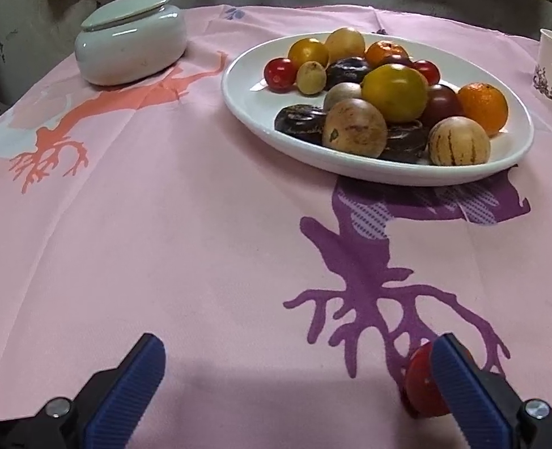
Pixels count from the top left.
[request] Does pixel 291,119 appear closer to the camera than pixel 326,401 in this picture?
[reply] no
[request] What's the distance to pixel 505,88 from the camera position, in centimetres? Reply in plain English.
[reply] From where the picture was taken, pixel 505,88 is about 25.4cm away.
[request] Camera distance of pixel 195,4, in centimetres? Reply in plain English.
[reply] The estimated depth of pixel 195,4 from the camera is 86.8cm.
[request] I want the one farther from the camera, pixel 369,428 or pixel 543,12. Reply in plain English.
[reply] Depth comparison of pixel 369,428 and pixel 543,12: the farther is pixel 543,12.
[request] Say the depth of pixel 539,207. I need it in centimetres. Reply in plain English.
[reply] Pixel 539,207 has a depth from the camera of 19.3cm.
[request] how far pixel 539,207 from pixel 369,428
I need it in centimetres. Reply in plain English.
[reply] Going straight from pixel 539,207 to pixel 369,428 covers 19.1cm.
